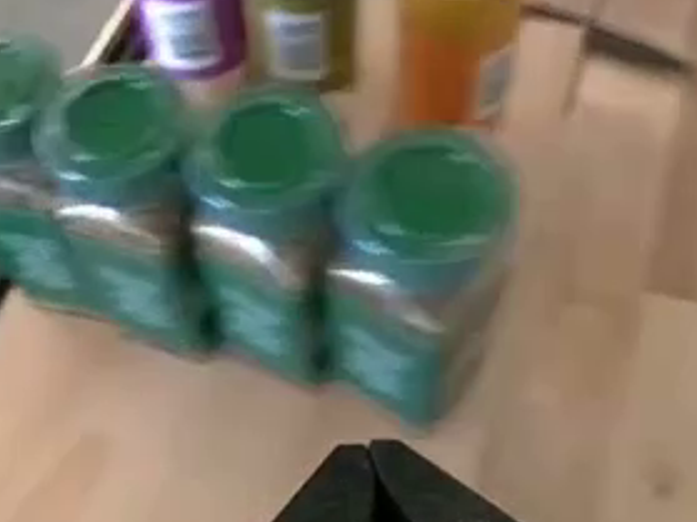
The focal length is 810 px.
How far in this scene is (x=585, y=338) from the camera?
356 mm

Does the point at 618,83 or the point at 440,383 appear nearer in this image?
the point at 440,383

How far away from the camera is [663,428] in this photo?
33.2cm

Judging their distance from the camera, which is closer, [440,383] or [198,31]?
[440,383]

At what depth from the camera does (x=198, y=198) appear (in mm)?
216

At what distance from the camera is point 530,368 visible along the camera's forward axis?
1.142ft

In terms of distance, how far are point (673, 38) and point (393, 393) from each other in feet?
0.956

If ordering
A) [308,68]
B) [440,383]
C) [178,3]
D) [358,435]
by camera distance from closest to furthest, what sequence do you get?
[440,383], [358,435], [178,3], [308,68]

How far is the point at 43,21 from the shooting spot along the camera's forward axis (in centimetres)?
165.4

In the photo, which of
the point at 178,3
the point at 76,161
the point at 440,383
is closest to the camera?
the point at 76,161

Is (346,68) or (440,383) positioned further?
(346,68)

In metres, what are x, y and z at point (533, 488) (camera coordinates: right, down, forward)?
(0.073, 0.090, 0.319)

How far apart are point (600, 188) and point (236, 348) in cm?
20.4

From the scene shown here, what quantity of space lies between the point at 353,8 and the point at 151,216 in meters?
0.141

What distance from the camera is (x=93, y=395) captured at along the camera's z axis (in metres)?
0.294

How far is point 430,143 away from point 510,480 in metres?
0.161

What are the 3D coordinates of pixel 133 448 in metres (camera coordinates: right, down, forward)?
(-0.078, 0.067, 0.282)

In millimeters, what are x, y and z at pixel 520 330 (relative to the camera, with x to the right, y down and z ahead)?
(74, 31, 359)

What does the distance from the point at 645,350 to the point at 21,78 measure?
10.51 inches

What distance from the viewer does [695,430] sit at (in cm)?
33.2

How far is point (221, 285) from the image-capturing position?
25.4cm

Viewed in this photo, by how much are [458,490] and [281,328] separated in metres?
0.175

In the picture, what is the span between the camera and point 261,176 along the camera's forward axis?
8.43 inches
